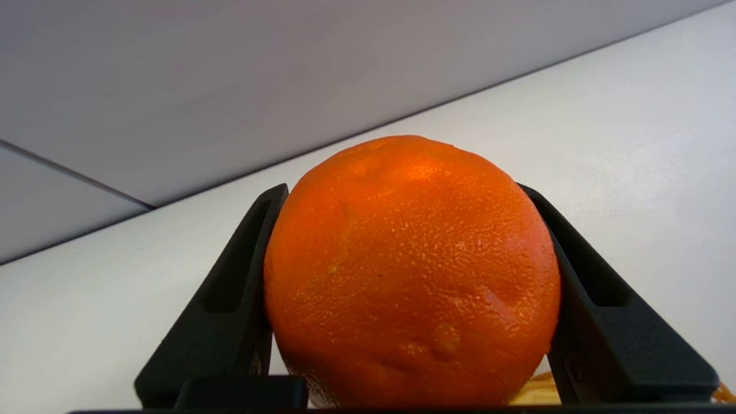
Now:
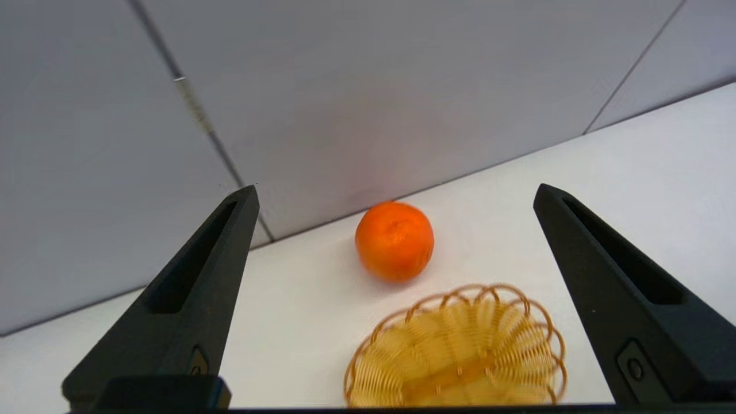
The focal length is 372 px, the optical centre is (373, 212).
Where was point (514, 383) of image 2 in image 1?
out of view
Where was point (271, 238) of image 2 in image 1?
[139, 204]
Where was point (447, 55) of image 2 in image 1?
out of view
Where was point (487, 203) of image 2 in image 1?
[579, 128]
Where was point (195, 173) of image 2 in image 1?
out of view
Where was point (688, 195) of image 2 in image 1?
out of view
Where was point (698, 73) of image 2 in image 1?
out of view
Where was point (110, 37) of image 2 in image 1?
out of view
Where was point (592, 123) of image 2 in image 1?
out of view
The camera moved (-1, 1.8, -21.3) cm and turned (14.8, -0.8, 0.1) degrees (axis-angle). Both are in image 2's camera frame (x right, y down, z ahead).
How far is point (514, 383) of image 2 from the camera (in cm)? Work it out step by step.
Match in image 1: out of view, so can't triangulate
Depth by eye ~ 30.7 cm
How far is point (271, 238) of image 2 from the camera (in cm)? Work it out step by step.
Match in image 1: (139, 204)
Lens distortion: small
Corrected for the turn = (139, 204) rotated by (-14.8, 0.8, -0.1) degrees = (140, 302)
Shift in x = 140 - 271 = -131 px
Pixels from centre = 140 - 373 = -233 px
Depth = (focal length * move right - pixels from centre * move ahead) / shift = (372 * (-1) - (-233) * (-21.3)) / (-131) = (-372 - 4962.9) / (-131) = -5334.9 / (-131) = 40.7 cm
